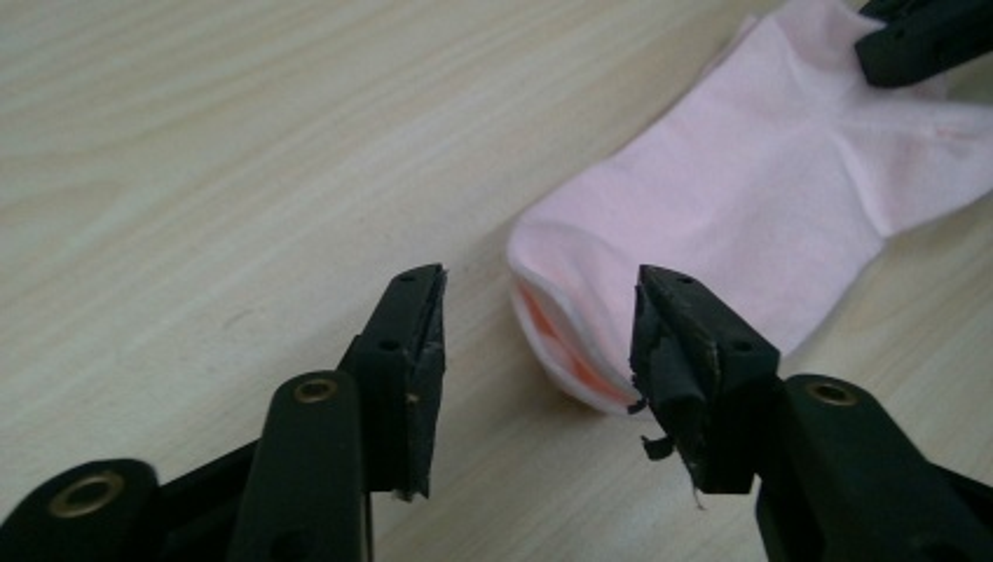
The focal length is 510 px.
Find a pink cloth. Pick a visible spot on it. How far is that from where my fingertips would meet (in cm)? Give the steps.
Where the fingertips would meet: pixel (540, 315), depth: about 11.4 cm
Pink cloth: pixel (797, 162), depth: about 17.5 cm
Forward = object depth - fingertip depth = 17.5 - 11.4 = 6.1 cm
Right of the fingertips: about 9.5 cm
Down from the fingertips: about -4.9 cm
Straight-line distance = sqrt(forward^2 + right^2 + down^2) = sqrt(6.1^2 + 9.5^2 + (-4.9)^2) = 12.3 cm
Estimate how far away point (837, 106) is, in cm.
18.2
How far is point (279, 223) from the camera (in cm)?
15.9
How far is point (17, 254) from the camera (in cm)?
14.7
